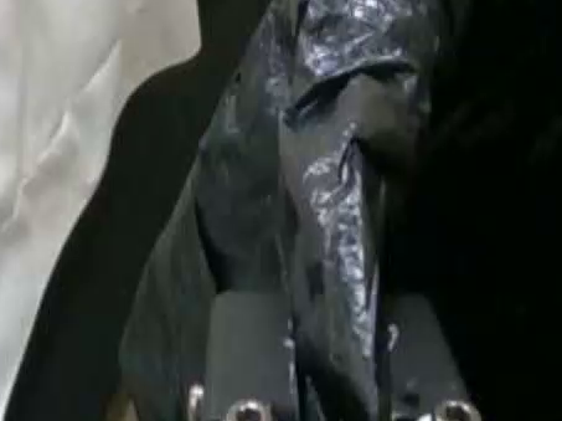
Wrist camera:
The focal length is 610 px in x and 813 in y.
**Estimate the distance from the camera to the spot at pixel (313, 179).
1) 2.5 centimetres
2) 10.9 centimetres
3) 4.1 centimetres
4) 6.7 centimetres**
2

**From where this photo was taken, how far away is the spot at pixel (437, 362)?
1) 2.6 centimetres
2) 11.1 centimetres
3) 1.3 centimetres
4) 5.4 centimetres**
2

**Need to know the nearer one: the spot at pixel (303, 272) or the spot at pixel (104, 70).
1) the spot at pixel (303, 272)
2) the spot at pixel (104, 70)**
1

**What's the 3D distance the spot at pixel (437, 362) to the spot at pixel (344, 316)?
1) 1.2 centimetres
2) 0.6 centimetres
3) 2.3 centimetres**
3

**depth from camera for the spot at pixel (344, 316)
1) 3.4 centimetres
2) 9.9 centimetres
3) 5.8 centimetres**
2

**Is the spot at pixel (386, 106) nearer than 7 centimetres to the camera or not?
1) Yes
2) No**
2

